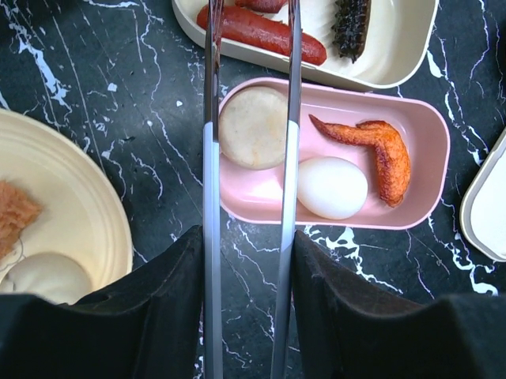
**Question:** If the wrist camera were rolled a half turn about its viewing axis before the shot, which side of the white egg at column 332, row 185 would the round tan bun appear on, left or right?
**Answer:** right

**Question:** In the camera's view, which way would the round tan bun need to slide to line up with the white egg at column 332, row 185: left or right?
**Answer:** right

**Question:** Ranking the objects by how close they appear to the image's bottom edge, closest first, does the white egg at column 332, row 185 rank above the round tan bun?
**Answer:** yes

